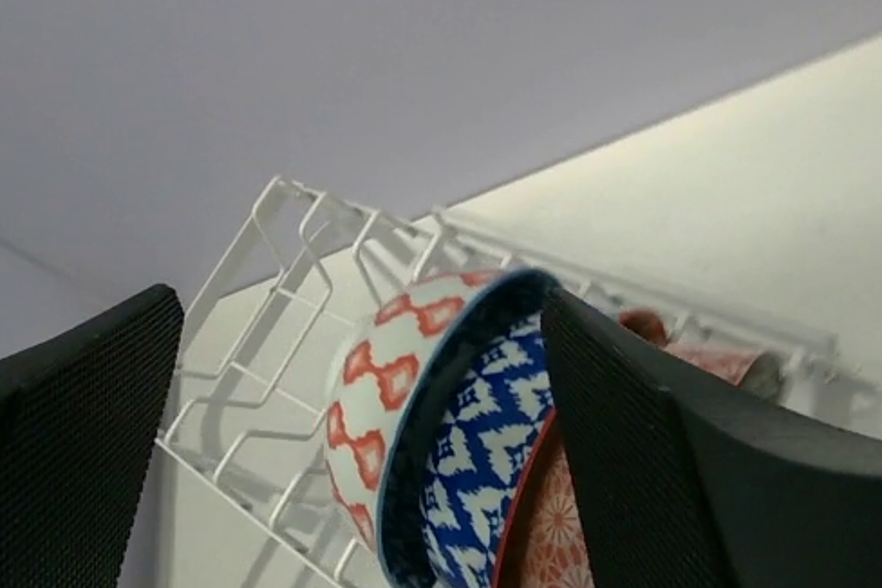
- the blue-and-white bowl at 481,467 distance (gripper tips): 2.7 inches.
- the salmon floral bowl at 548,587 from gripper fingertips: 3.7 inches.
- the red-and-white bowl at 367,404 z distance from camera: 8.2 inches.
